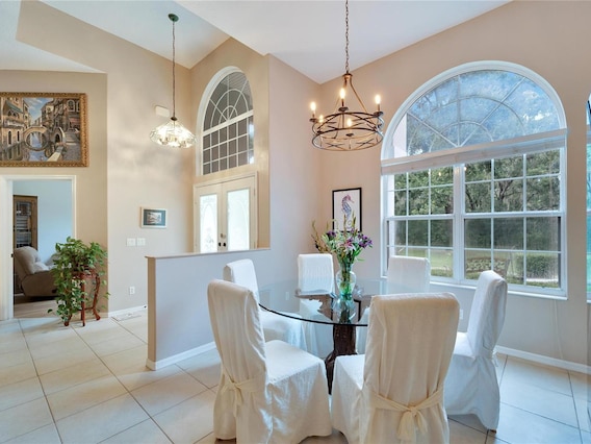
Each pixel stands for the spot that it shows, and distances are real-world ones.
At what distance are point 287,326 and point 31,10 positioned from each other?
16.6 feet

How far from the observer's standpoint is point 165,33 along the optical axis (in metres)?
4.33

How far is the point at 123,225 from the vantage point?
4334 millimetres

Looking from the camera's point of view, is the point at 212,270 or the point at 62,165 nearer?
the point at 212,270

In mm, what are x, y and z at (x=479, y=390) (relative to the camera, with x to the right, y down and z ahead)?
(1198, 1092, 1704)

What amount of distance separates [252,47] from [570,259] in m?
4.20

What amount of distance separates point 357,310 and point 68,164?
4.67 meters

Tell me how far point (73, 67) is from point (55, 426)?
4.52 metres

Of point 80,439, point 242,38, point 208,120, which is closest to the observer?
point 80,439

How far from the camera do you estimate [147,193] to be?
4.64 meters

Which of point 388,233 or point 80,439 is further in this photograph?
point 388,233

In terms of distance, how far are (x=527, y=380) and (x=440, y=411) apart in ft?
5.24

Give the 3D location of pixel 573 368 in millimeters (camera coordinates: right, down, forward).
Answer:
(2469, 1294, 2281)

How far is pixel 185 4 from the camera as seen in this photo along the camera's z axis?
9.24ft

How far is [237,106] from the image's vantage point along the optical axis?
4.45 meters

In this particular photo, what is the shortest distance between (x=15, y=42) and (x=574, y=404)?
6720mm

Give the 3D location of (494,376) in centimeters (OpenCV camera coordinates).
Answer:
(127, 98, 167)

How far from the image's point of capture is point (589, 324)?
76.4 inches

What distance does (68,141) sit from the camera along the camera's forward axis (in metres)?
4.22

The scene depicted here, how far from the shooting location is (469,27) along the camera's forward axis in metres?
2.89

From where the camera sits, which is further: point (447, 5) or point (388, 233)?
point (388, 233)

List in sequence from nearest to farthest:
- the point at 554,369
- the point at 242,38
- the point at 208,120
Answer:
the point at 554,369, the point at 242,38, the point at 208,120

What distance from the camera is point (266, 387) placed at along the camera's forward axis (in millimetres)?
1498
